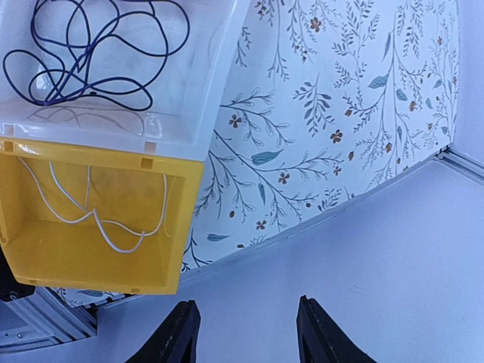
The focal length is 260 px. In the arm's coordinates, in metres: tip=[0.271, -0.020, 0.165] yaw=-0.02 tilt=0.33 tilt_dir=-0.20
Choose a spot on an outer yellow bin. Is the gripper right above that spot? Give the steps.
Outer yellow bin: at (49, 252)
Where the gripper would land: (201, 201)
Error right in the picture ≈ -0.139 m
Error up in the picture ≈ -0.043 m
Picture right, in the arm's axes = (cos(yaw), sin(yaw)) = (cos(-0.02), sin(-0.02)) = (1.000, -0.020)
Picture up, in the arm's axes = (-sin(yaw), cos(yaw)) = (0.020, 1.000)
Move = error right × picture right + error up × picture up = -0.139 × (1.000, -0.020) + (-0.043) × (0.020, 1.000) = (-0.140, -0.040) m
Goal = tip + move = (0.271, -0.020) + (-0.140, -0.040) = (0.131, -0.060) m
Length of the move = √((-0.140)² + (-0.040)²) = 0.146 m
Lined up (within 0.02 m)? 0.146 ≥ 0.02, so no
